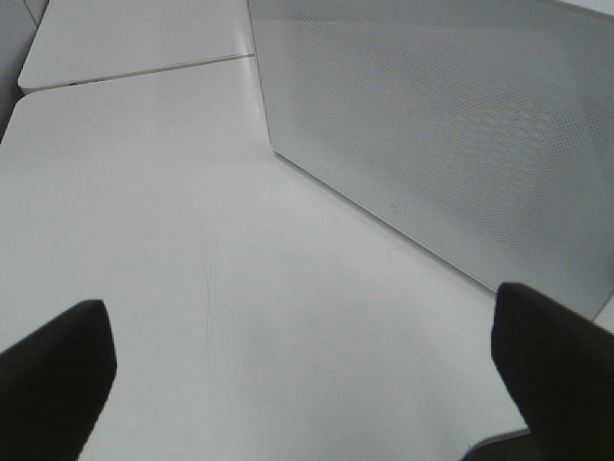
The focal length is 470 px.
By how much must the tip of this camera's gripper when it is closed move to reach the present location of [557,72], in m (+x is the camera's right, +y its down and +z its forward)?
(0.129, -0.102, 0.124)

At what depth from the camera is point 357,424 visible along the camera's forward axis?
0.349 metres

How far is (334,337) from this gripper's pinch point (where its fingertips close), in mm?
288

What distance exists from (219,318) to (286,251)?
91 millimetres

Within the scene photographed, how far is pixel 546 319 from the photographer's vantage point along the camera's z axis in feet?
0.323

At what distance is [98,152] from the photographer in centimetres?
59.9

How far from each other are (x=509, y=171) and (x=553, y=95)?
6.4 cm

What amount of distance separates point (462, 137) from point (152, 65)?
1.840 feet

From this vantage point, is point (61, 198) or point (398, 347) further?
point (61, 198)

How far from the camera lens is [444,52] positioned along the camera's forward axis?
0.290 meters

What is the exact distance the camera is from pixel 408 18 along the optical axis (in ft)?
0.975

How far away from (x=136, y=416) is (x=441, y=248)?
0.286 meters

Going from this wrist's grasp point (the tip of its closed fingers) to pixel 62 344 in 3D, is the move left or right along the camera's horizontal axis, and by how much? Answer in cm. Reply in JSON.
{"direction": "left", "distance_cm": 5.0}

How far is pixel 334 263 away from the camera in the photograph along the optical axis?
0.449 m

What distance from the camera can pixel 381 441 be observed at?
340mm

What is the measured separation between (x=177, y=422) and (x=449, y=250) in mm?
261

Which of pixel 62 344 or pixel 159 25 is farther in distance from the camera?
pixel 159 25

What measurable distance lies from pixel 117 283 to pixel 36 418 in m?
0.391

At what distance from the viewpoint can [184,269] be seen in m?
0.461

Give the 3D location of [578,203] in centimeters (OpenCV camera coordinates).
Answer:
(16.1, -0.4, 28.2)

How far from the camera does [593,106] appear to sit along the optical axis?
24.1 centimetres

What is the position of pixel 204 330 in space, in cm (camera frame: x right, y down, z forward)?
(-8.7, 10.6, 41.3)

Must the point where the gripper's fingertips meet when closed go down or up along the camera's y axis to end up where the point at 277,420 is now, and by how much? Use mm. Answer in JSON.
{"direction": "down", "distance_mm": 126}

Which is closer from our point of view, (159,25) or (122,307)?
(122,307)

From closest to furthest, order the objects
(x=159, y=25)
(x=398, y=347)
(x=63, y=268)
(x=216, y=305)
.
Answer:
(x=398, y=347)
(x=216, y=305)
(x=63, y=268)
(x=159, y=25)

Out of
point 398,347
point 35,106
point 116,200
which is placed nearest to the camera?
point 398,347

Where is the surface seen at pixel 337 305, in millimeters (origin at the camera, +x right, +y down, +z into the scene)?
(28, 85, 417)
